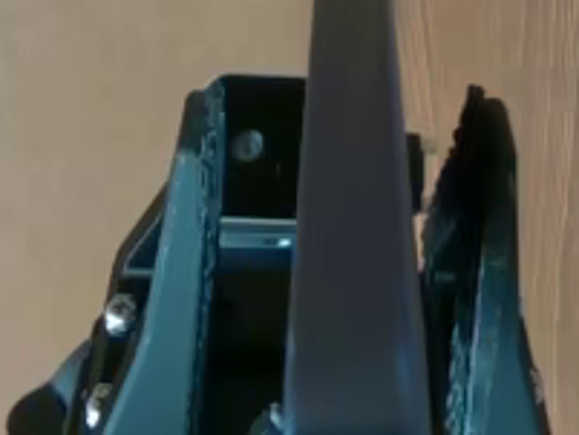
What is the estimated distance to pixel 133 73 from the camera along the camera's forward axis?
0.54 m

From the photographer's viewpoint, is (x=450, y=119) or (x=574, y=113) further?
(x=450, y=119)

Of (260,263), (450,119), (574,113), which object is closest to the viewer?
(260,263)

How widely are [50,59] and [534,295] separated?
0.32 meters

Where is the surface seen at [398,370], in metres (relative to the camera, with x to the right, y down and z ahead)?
(0.008, 0.011, 0.069)

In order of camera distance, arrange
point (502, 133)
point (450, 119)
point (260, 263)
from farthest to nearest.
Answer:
point (450, 119), point (260, 263), point (502, 133)

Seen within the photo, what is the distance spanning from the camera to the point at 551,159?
1.685ft

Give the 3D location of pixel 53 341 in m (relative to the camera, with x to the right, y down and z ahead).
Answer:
(-0.147, 0.076, 0.616)

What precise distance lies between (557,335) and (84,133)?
0.31m

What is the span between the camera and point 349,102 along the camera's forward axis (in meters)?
0.09

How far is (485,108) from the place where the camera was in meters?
0.15

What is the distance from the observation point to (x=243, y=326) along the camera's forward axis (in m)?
0.21

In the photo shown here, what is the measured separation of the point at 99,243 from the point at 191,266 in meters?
0.45

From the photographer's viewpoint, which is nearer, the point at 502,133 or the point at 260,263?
the point at 502,133

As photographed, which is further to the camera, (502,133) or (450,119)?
(450,119)

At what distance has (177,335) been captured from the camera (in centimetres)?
15.6

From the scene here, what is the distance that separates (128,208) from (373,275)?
1.708 ft

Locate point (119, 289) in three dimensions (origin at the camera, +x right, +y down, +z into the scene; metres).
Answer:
(-0.035, 0.015, 0.203)

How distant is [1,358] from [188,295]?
1.579ft

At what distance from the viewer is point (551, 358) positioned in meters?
0.60

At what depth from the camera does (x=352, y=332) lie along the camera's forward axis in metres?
0.07

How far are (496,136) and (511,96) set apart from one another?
1.291 feet

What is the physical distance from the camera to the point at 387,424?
6.7 centimetres
